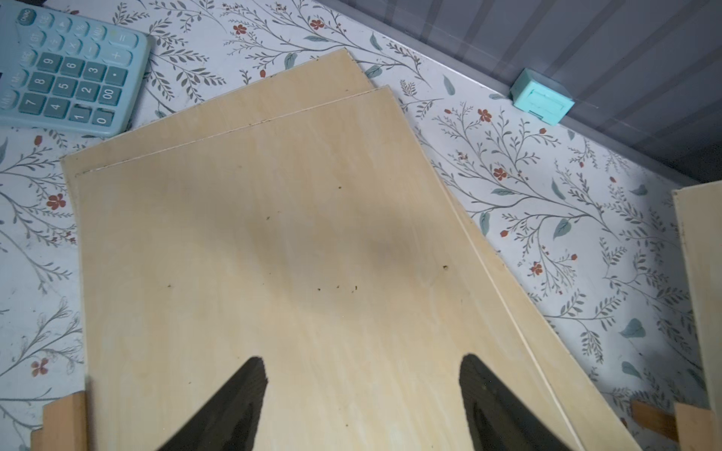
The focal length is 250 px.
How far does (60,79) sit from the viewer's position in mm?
235

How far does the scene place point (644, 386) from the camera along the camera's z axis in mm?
253

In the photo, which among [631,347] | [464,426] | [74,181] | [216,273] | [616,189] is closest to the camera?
[464,426]

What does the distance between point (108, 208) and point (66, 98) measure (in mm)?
112

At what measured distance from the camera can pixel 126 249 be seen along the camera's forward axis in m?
0.209

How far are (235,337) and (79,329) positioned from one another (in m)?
0.137

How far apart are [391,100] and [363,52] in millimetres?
100

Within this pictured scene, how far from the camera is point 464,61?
345 millimetres

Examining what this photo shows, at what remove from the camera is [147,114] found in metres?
0.258

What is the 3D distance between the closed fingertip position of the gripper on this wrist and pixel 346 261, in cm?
10.9

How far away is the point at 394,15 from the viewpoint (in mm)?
342

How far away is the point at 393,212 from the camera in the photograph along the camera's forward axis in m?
0.218

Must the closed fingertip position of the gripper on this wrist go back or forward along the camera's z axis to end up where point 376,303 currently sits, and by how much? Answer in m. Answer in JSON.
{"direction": "forward", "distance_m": 0.096}

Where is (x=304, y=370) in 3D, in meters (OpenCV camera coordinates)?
(-0.038, 0.094, 0.175)

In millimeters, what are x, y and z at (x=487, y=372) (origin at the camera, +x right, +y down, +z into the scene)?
(41, 44, 81)

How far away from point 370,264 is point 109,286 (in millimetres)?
208

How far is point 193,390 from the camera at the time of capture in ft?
0.566

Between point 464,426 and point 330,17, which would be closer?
point 464,426

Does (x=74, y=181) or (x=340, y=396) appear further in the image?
(x=74, y=181)

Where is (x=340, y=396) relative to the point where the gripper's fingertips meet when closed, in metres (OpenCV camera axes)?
(-0.014, 0.058, 0.075)

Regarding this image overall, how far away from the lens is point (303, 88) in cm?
26.9

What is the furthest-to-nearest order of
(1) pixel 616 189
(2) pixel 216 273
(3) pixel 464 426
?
1. (1) pixel 616 189
2. (2) pixel 216 273
3. (3) pixel 464 426

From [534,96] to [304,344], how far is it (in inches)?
14.16

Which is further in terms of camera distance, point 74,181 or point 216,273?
point 74,181

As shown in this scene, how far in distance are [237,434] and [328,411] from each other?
0.352 ft

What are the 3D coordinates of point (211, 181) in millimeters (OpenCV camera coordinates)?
(-131, -36, 223)

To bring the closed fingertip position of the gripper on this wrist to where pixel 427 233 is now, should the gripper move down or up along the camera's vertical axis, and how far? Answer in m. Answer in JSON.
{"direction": "up", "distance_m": 0.044}
